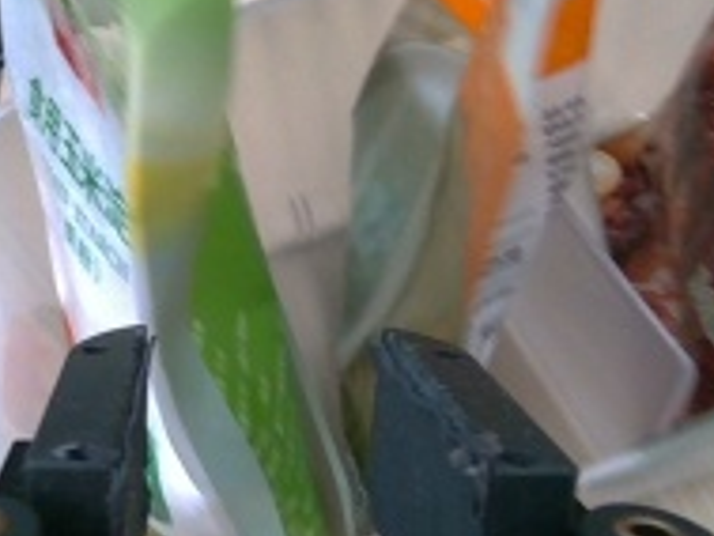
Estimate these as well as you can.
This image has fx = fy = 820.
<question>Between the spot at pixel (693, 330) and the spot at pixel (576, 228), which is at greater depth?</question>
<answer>spot at pixel (576, 228)</answer>
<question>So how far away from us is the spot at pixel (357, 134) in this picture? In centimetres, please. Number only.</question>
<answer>25.0</answer>
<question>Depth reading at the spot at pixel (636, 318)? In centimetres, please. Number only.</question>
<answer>26.0</answer>
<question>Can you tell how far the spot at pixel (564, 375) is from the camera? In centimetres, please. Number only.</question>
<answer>26.4</answer>
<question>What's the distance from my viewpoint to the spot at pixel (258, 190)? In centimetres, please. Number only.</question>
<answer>27.9</answer>
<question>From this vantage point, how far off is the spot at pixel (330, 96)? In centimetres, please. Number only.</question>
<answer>26.4</answer>
